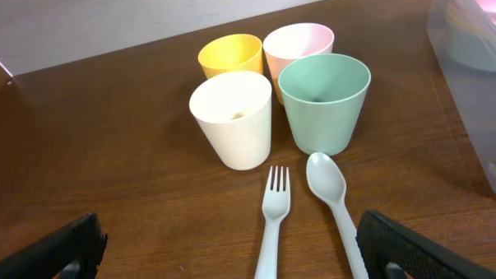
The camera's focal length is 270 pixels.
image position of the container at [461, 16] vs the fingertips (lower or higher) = higher
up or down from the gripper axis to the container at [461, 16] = up
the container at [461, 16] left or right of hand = right
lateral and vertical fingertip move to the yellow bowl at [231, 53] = 0.4 cm left / 1.0 cm up
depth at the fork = 25.4 cm
